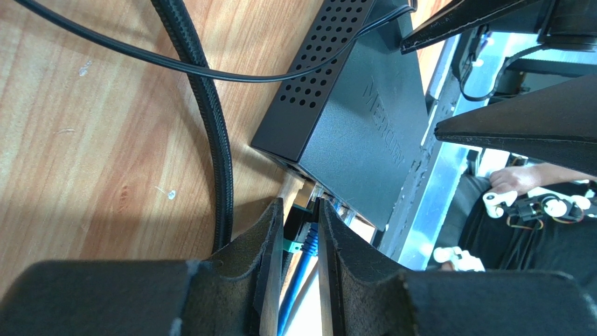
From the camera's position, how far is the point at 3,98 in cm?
6.1

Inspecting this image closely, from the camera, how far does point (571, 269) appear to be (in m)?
0.76

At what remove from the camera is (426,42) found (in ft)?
0.45

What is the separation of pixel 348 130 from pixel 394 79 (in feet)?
0.16

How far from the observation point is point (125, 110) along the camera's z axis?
81 mm

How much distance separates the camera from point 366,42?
12.3 cm

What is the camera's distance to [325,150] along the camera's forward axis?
123 mm

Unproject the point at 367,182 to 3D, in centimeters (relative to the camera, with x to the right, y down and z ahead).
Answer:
(3.7, 0.7, 17.3)

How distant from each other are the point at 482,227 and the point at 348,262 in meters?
0.98

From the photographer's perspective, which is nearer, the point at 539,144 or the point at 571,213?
the point at 539,144

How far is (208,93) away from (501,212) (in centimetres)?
96.0

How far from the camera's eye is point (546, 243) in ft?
2.62

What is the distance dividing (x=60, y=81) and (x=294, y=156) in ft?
0.23

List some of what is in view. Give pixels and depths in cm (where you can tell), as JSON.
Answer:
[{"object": "thick black braided cable", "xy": [210, 133]}, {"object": "blue plug", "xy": [308, 238], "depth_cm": 14.2}]

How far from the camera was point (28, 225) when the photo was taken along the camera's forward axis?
2.79 inches

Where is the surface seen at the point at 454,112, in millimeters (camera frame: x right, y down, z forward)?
(222, -86, 441)

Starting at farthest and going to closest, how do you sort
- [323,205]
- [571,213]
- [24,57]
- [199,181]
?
[571,213]
[323,205]
[199,181]
[24,57]

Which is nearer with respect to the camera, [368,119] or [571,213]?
[368,119]
